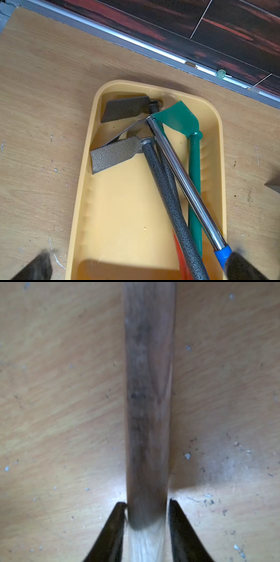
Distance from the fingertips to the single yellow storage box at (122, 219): 0.256 metres.
